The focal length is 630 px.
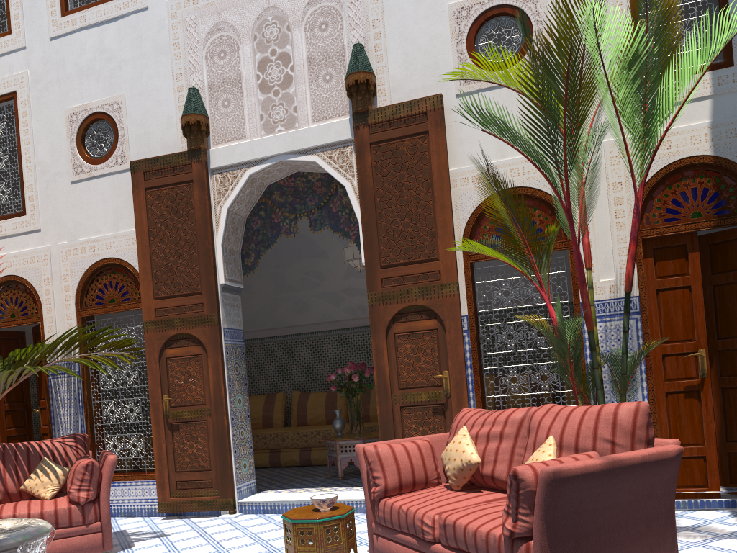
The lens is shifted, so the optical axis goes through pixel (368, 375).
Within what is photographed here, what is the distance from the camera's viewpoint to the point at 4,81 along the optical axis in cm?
493

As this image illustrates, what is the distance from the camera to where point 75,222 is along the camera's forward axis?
4742mm

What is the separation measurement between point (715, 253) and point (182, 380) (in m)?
3.42

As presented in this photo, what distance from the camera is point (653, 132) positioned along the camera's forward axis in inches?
107

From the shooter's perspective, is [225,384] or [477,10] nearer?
[477,10]

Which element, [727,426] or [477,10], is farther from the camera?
[477,10]

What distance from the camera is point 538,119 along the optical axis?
2.60 meters

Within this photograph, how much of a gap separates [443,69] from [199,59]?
175 centimetres

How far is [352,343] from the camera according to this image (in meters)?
6.51

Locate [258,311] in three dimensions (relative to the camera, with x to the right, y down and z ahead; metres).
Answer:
(-1.20, -0.70, 6.85)

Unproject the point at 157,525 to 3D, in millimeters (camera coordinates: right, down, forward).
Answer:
(-1424, 1005, 4250)

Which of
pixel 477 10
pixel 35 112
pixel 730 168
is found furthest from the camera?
pixel 35 112

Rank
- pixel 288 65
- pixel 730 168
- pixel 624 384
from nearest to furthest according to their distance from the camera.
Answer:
pixel 624 384, pixel 730 168, pixel 288 65

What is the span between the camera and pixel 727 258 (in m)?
3.47

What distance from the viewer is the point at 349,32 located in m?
4.02

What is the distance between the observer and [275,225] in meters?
4.53

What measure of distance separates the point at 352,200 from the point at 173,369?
169cm

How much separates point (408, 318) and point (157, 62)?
2.64 metres

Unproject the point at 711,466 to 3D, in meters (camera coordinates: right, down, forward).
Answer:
(1.87, 0.49, 3.44)

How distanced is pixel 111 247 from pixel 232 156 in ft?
3.81

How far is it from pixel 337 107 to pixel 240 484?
8.53ft

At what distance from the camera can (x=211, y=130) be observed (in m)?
4.35

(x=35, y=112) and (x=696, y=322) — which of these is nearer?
(x=696, y=322)
